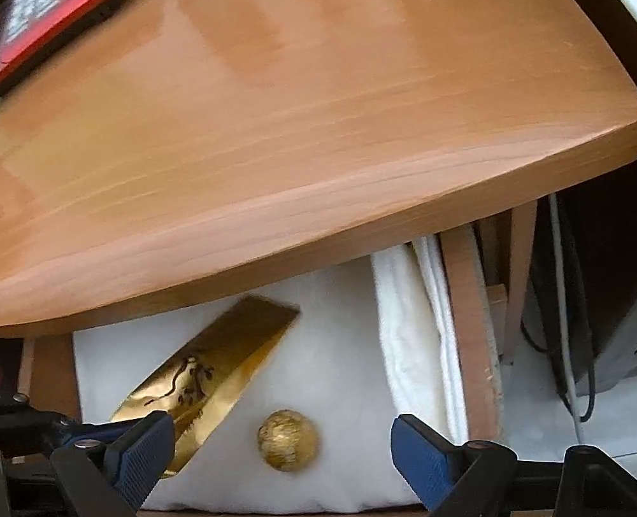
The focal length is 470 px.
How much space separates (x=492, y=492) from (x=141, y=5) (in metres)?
0.365

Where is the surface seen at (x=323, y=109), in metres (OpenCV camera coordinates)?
(0.003, -0.061, 0.188)

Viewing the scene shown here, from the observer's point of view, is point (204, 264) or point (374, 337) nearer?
point (204, 264)

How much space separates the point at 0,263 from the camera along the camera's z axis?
0.230 metres

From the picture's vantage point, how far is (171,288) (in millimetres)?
186

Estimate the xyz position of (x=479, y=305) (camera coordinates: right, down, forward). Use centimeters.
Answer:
(7.6, 2.1, 21.6)

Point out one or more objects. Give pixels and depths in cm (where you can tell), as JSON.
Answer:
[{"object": "gold tea packet", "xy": [210, 375]}, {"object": "red telephone", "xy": [51, 0], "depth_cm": 29.4}, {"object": "open drawer", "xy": [478, 363], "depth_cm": 20.5}, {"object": "overhanging wooden bench", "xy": [280, 102], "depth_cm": 19.9}, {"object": "gold foil-wrapped ball", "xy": [286, 440], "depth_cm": 27.0}]

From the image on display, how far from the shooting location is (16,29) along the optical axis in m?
0.301

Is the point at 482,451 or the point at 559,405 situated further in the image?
the point at 559,405

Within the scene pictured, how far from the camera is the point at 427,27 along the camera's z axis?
0.190 meters

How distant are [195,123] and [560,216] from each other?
0.912 feet

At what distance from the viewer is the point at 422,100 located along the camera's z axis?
0.174 m

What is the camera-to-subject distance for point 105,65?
0.913 ft

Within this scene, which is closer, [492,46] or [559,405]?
[492,46]

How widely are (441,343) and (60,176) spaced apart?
0.222 metres

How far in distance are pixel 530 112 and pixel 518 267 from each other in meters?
0.176

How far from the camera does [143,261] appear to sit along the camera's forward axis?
7.51 inches

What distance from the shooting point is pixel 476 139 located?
6.28 inches
